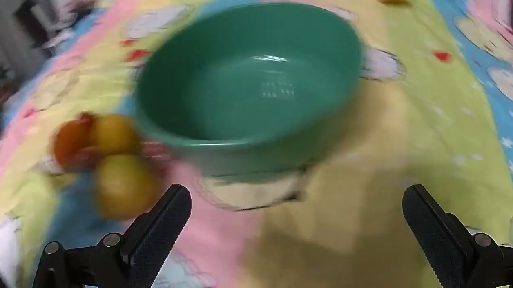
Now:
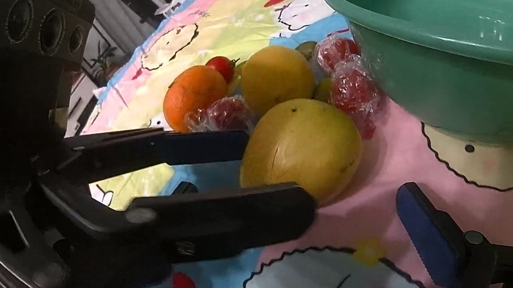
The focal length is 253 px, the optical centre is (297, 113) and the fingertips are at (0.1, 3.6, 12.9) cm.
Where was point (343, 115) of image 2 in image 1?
[139, 164]
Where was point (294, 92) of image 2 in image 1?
[123, 147]
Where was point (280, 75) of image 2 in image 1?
[116, 135]
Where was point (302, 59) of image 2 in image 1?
[131, 125]
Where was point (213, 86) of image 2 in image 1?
[79, 138]
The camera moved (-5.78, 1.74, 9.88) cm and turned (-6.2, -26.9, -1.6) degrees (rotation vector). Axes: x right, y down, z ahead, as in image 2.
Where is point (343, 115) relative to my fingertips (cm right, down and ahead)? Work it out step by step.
Match in image 1: (139, 164)
Lens distortion: too large to triangulate
Estimated depth ~ 11.9 cm
Right of the camera = (x - centre x) * depth / focal length = (343 - 297) * 11.9 / 253 = 2.2 cm
Down from the camera = (y - centre y) * depth / focal length = (115 - 113) * 11.9 / 253 = 0.1 cm
From the fingertips = (right, down, depth) - fingertips = (2.2, 0.1, 11.9) - (0.1, 3.6, 12.9) = (2.1, -3.5, -1.0) cm
Is that point where the fingertips would close? no
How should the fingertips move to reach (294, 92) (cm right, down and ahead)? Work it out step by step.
Match in image 1: (123, 147)
Lens distortion: too large to triangulate
Estimated depth ~ 15.9 cm
Right of the camera = (x - centre x) * depth / focal length = (294 - 297) * 15.9 / 253 = -0.2 cm
Down from the camera = (y - centre y) * depth / focal length = (92 - 113) * 15.9 / 253 = -1.3 cm
From the fingertips = (right, down, depth) - fingertips = (-0.2, -1.3, 15.9) - (0.1, 3.6, 12.9) = (-0.3, -4.9, 3.0) cm
Is that point where the fingertips would close? no
